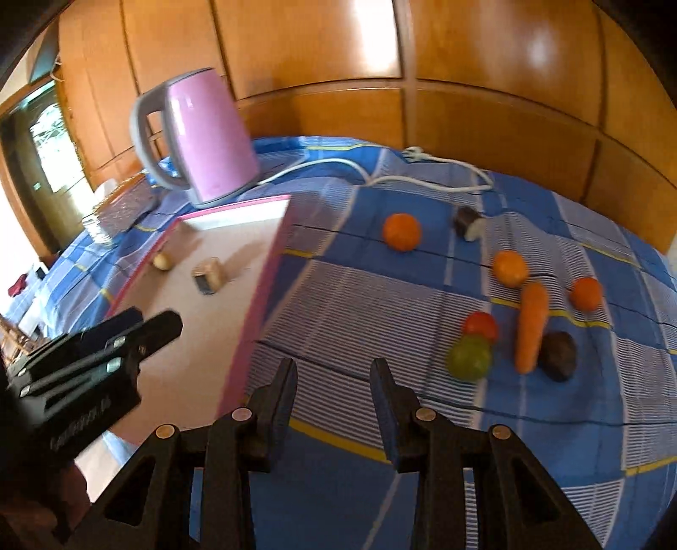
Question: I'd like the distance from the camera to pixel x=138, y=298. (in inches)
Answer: ~9.9 inches

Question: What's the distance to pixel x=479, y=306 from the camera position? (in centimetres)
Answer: ~20.6 centimetres

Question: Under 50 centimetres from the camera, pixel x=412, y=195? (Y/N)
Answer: Y

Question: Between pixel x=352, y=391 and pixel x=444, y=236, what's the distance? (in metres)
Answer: ~0.203 metres

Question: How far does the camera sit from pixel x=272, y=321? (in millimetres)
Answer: ~215 millimetres

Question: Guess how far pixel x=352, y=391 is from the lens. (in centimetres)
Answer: ~16.9 centimetres

